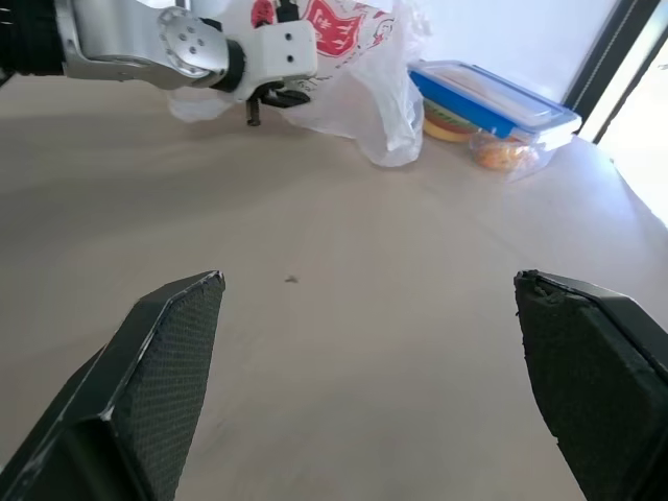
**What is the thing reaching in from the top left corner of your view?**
It's a silver, white and black robot arm.

**Tell me the distance from the viewpoint to pixel (562,148). No need to be exact.**
62 centimetres

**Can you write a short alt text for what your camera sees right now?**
A robot's open black gripper faces a mostly bare tabletop, with a plastic bag, a food container and another robot arm at the back.

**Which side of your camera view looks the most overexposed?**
The right edge is the brightest, with a patch washed out to white.

**Which sits in front relative to the camera, pixel (538,324) or pixel (353,98)?**
pixel (538,324)

**Say the depth of pixel (198,55). No need to be exact.**
32 centimetres

